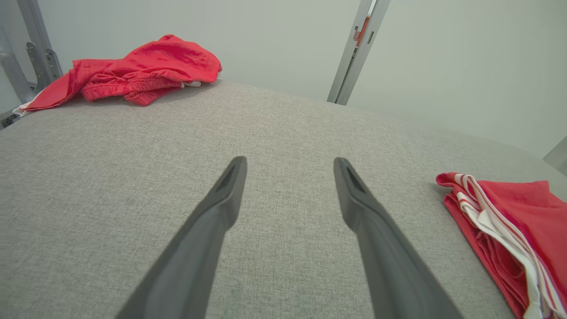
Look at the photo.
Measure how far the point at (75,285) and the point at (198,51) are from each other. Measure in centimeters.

Approximately 36.1 centimeters.

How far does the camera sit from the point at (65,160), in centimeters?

Its depth is about 20.7 centimeters.

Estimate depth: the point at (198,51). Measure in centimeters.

The camera is 37.9 centimeters from the point at (198,51).

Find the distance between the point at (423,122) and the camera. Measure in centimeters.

That's 82.0 centimeters.

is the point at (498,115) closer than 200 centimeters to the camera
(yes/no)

Yes

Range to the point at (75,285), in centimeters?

Estimated at 13.7 centimeters.

